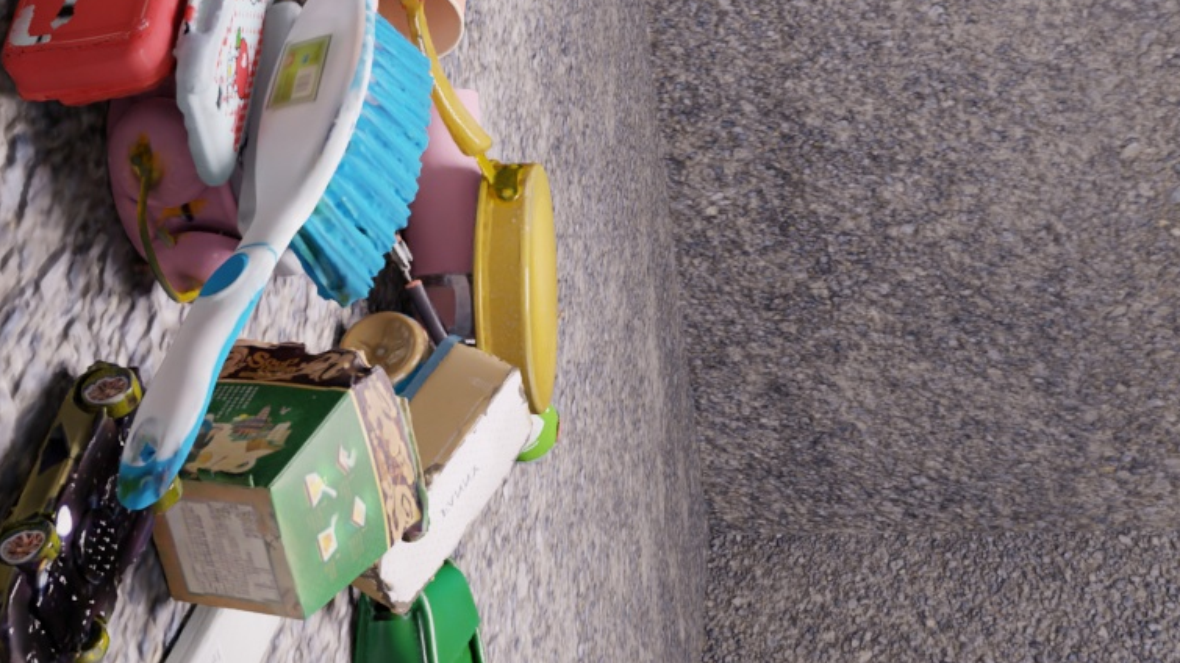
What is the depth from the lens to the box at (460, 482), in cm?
93.6
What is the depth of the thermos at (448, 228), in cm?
112.9
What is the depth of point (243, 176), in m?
0.69
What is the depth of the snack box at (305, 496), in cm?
71.6
